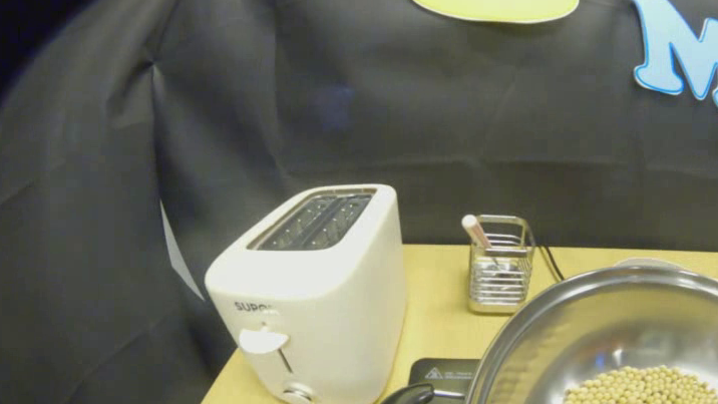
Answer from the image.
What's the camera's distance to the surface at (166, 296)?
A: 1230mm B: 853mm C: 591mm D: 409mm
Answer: C
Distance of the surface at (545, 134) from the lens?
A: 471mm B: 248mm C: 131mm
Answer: A
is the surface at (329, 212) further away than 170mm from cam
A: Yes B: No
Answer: A
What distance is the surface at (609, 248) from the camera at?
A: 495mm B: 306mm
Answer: A
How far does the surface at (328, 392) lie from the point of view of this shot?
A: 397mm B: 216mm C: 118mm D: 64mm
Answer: B
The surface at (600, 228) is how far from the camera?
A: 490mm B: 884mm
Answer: A
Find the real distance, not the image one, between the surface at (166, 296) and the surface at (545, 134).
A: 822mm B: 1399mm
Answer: A
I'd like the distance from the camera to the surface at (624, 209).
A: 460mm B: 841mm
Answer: A
